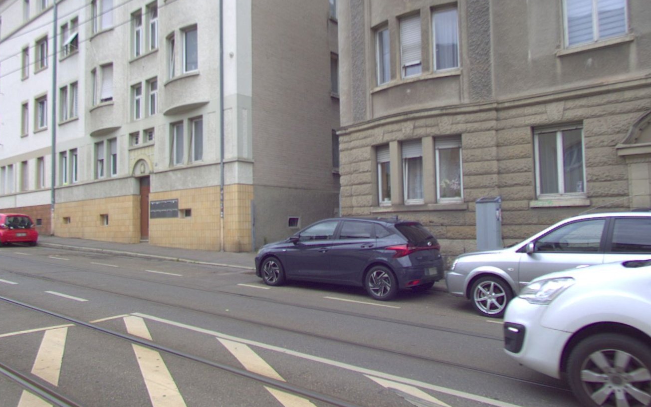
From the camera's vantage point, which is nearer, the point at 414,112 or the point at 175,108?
the point at 414,112

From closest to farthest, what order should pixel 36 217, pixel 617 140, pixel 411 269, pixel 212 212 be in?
pixel 411 269 < pixel 617 140 < pixel 212 212 < pixel 36 217

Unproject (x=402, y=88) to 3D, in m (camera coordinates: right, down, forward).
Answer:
(1.97, -2.88, 12.90)

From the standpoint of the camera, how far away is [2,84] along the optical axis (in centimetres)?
3012

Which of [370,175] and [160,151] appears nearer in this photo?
[370,175]

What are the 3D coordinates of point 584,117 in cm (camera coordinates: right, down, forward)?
(554, -180, 1105)

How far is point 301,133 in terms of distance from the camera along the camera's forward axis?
19497 mm

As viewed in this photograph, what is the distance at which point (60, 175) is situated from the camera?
2508 centimetres

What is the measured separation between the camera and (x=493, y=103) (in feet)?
38.7

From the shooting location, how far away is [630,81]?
33.9ft

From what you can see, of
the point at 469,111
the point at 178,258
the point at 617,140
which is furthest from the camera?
the point at 178,258

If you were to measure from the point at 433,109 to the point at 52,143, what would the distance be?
2137cm

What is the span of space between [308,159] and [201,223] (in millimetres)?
4918

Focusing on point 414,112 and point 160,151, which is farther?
point 160,151

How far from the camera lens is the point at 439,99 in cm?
1240

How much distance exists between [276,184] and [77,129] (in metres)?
12.3

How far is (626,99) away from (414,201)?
4.88m

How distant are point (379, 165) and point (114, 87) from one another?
13.7 metres

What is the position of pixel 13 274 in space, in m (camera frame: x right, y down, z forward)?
(-6.78, 1.51, 10.39)

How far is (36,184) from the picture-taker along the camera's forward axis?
2669cm

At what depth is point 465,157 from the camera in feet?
39.7

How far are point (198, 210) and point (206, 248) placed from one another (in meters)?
1.66

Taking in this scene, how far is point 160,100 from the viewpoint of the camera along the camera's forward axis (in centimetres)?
1943
